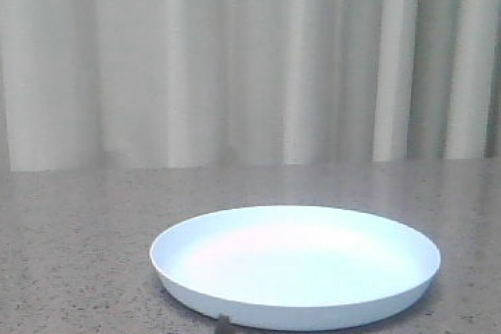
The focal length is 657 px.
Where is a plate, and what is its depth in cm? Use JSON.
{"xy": [295, 266], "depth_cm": 45.3}
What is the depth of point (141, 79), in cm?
73.0
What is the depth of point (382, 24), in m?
0.723
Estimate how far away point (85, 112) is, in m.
0.738
